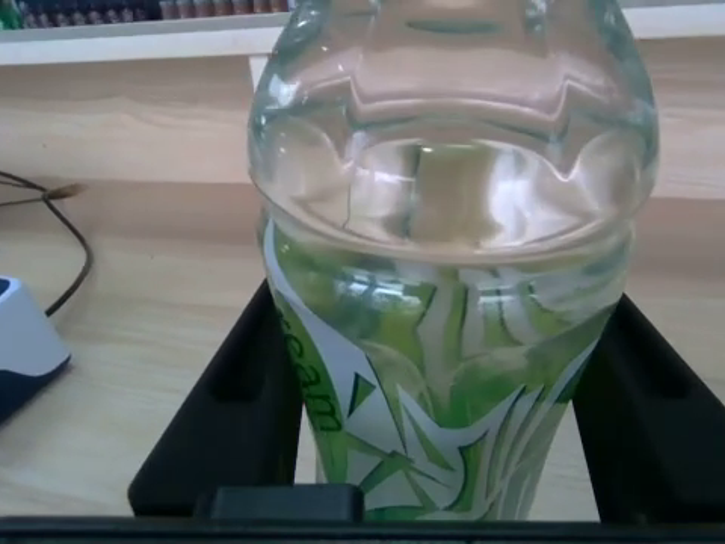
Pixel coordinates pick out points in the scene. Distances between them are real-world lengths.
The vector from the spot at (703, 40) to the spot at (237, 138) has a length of 44 centimeters.
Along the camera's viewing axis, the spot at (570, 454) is 24 centimeters out.
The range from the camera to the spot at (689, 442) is 7 centimeters.
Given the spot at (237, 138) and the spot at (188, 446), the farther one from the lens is the spot at (237, 138).
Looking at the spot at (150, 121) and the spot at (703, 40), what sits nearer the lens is the spot at (703, 40).
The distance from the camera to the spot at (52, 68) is 58 centimeters.
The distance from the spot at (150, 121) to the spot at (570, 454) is 55 centimeters.
